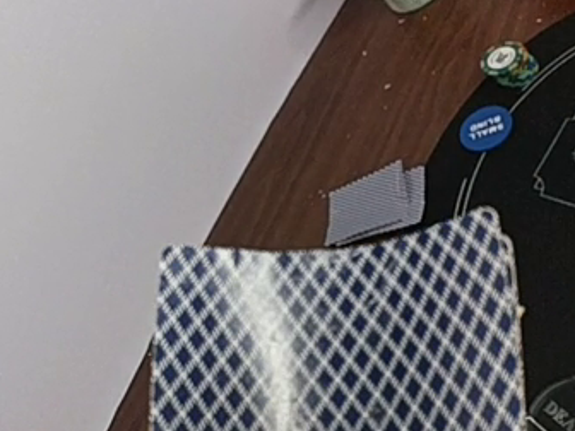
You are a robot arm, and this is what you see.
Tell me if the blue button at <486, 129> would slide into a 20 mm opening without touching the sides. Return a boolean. false
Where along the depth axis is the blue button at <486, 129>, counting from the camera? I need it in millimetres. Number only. 464
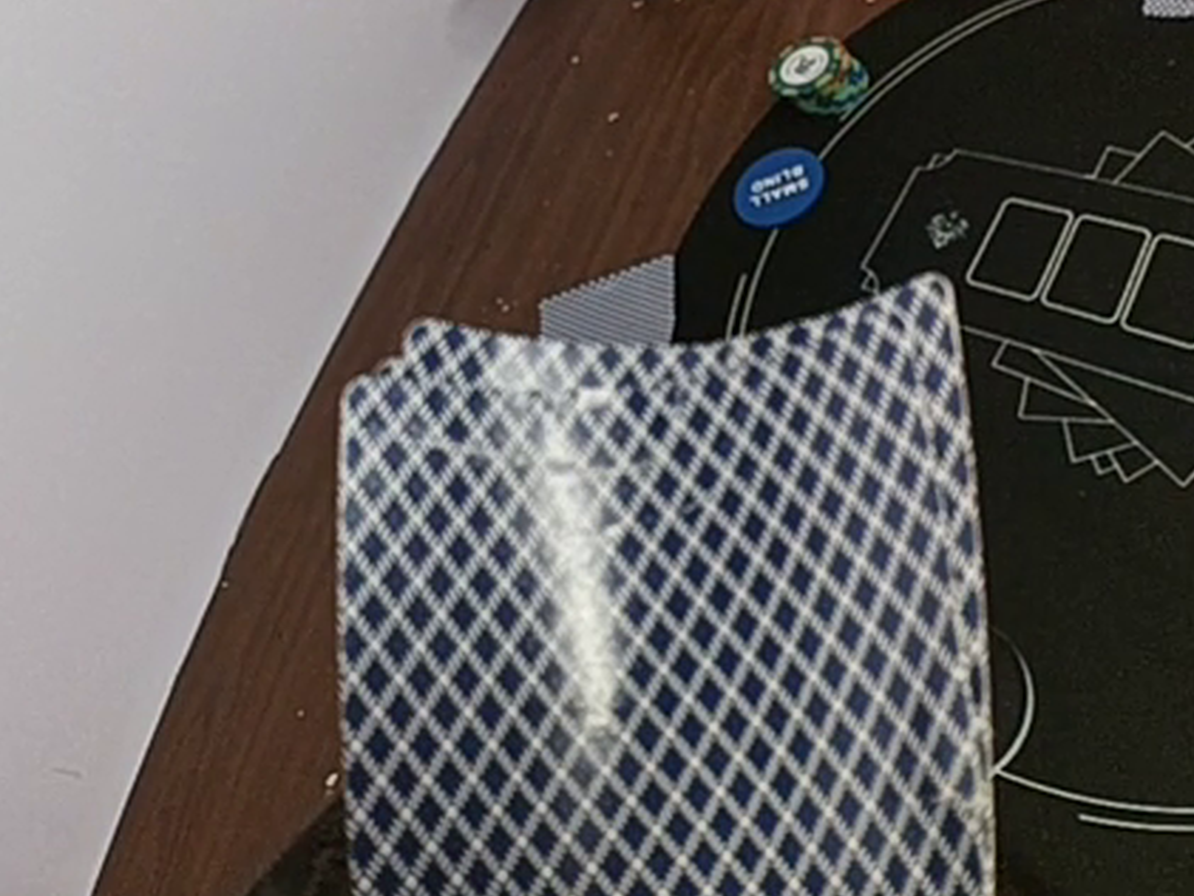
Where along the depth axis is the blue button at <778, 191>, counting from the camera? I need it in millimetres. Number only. 461
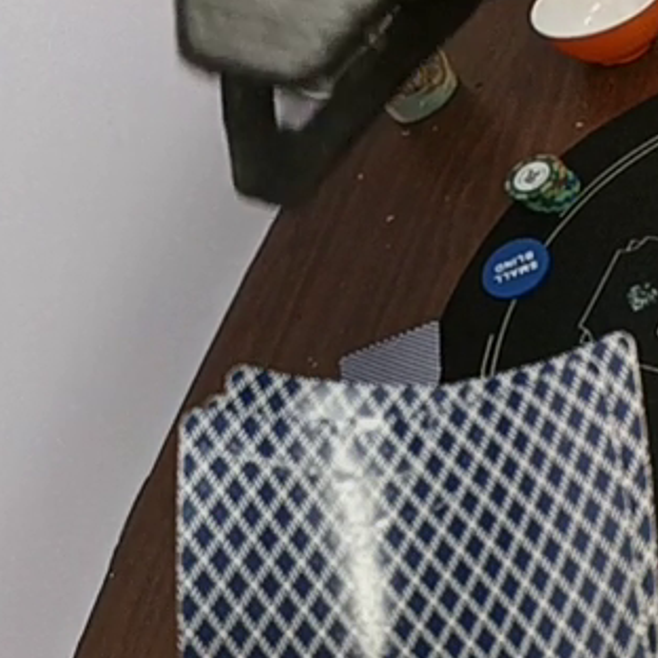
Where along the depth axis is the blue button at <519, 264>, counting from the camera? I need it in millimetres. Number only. 460
